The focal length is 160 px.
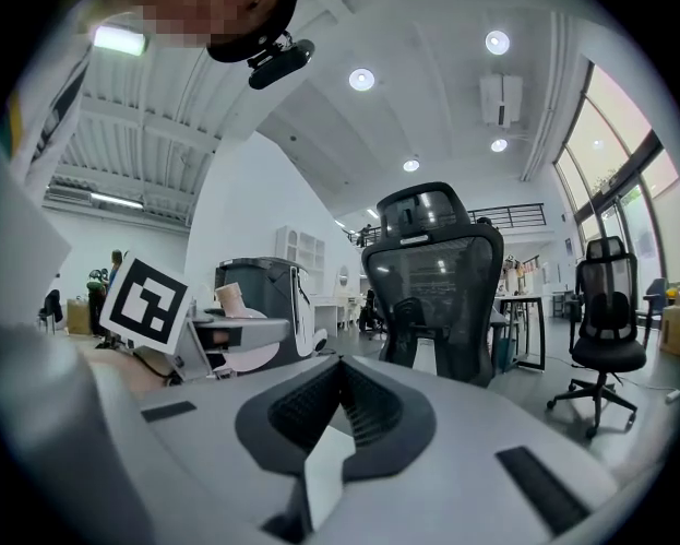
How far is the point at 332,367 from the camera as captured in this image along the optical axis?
0.09 metres

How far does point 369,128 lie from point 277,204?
3729 mm

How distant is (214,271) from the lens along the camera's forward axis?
48.99 inches

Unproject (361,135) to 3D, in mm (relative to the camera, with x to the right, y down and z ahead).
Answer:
(647, -4051, 4061)

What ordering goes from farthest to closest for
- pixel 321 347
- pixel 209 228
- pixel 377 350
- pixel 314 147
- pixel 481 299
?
1. pixel 314 147
2. pixel 377 350
3. pixel 321 347
4. pixel 209 228
5. pixel 481 299

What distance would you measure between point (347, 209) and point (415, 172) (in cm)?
309.8

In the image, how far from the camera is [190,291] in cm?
106.7

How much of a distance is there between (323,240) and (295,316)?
2.37m

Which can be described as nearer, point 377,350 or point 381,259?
point 381,259

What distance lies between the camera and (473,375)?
43.8cm

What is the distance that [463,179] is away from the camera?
4298 millimetres

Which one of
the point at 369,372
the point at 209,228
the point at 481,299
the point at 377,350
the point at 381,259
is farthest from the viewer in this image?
the point at 377,350

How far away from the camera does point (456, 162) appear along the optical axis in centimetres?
412.1

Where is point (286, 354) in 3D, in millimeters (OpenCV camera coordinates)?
(-402, 615, 1130)

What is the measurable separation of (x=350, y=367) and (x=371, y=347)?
2.60 m

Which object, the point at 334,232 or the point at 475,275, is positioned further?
the point at 334,232

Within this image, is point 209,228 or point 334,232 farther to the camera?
point 334,232

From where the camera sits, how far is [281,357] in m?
1.08

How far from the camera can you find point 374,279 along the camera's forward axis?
695 mm

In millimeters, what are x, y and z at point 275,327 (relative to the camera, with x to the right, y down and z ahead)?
(-70, 60, 168)

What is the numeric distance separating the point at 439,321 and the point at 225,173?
83.41 inches

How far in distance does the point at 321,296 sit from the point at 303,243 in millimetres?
999

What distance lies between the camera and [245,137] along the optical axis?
1300 millimetres
